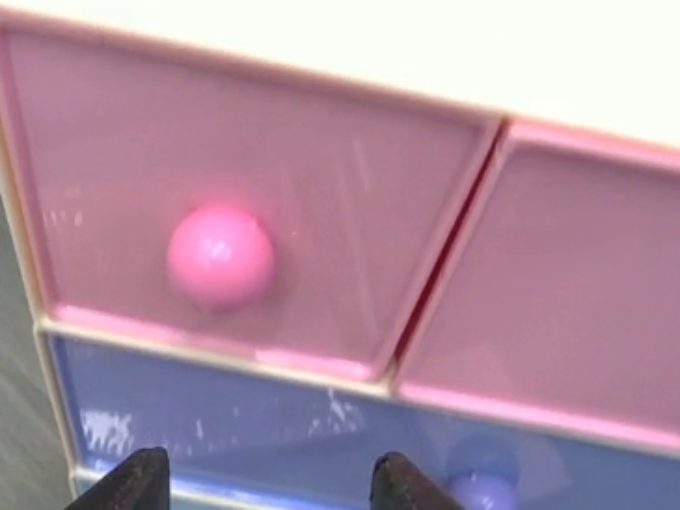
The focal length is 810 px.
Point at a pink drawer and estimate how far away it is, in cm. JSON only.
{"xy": [243, 194], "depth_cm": 13.0}
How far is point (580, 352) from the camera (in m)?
0.15
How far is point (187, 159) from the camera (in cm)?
12.5
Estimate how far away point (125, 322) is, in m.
0.17
